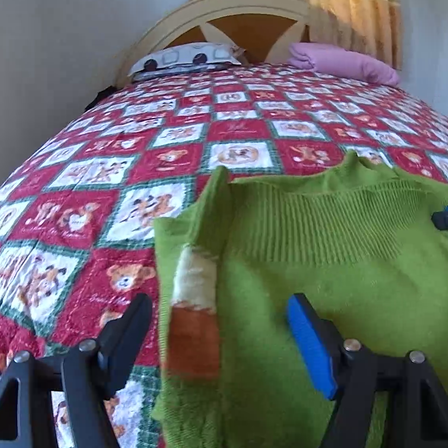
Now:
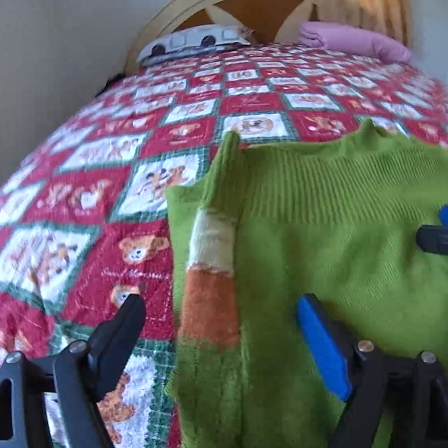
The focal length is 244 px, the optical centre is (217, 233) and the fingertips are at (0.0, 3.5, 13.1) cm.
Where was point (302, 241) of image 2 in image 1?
[282, 280]
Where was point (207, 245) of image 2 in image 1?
[191, 283]
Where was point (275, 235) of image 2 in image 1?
[256, 273]
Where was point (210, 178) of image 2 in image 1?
[196, 214]
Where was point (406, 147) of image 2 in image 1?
[389, 180]
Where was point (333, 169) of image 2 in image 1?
[316, 206]
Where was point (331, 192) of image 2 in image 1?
[313, 230]
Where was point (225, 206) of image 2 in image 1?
[210, 244]
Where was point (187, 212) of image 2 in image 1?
[173, 245]
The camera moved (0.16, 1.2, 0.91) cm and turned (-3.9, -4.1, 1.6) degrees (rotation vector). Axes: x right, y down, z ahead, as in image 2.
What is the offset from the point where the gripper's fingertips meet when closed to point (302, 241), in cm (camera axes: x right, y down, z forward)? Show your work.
Same point in image 1: (282, 280)
Lens distortion: small
With the camera's turn undone = (282, 280) rotated by (3.9, 4.1, -1.6) degrees = (301, 262)
Parallax in y = 262 - 241 = 21 px
Pixels from centre = 262 - 233 = 29 px
Depth = (focal length * move down - pixels from centre * move ahead) / parallax = (244 * 1.2 - 29 * 0.91) / 21 = (292.8 - 26.39) / 21 = 266.41 / 21 = 12.7 cm
Right of the camera ~ 4.7 cm
Down from the camera ~ 0.4 cm
From the fingertips = (right, down, depth) - fingertips = (4.7, 0.4, 12.7) - (0.0, 3.5, 13.1) = (4.7, -3.1, -0.4) cm
If I closed now, would that point be between the fingertips? no
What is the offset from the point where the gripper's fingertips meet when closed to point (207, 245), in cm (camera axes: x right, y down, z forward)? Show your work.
Same point in image 1: (191, 283)
Lens distortion: small
With the camera's turn undone = (191, 283) rotated by (3.9, 4.1, -1.6) degrees = (210, 266)
Parallax in y = 266 - 245 = 21 px
Pixels from centre = 266 - 233 = 33 px
Depth = (focal length * move down - pixels from centre * move ahead) / parallax = (244 * 1.2 - 33 * 0.91) / 21 = (292.8 - 30.03) / 21 = 262.77 / 21 = 12.5 cm
Right of the camera = (x - centre x) * depth / focal length = (207 - 217) * 12.5 / 244 = -0.5 cm
Down from the camera = (y - centre y) * depth / focal length = (245 - 233) * 12.5 / 244 = 0.6 cm
From the fingertips = (right, down, depth) - fingertips = (-0.5, 0.6, 12.5) - (0.0, 3.5, 13.1) = (-0.5, -2.9, -0.6) cm
If I closed now, would that point be between the fingertips? no
